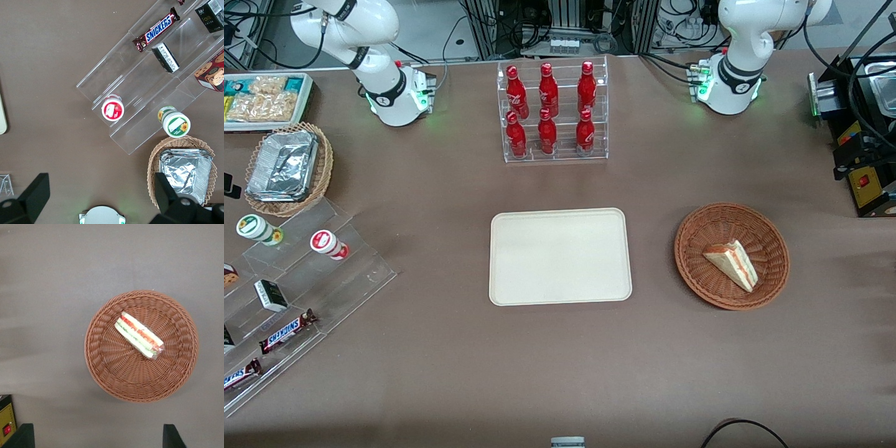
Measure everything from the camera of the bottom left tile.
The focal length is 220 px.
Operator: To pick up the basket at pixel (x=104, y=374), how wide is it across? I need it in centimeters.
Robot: 29.0
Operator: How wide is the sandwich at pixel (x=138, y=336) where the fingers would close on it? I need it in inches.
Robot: 2.0
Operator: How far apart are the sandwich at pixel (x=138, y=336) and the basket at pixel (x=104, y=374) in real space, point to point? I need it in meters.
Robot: 0.158
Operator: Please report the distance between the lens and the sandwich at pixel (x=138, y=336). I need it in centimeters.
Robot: 51.5
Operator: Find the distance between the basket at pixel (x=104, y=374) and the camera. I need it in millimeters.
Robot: 605
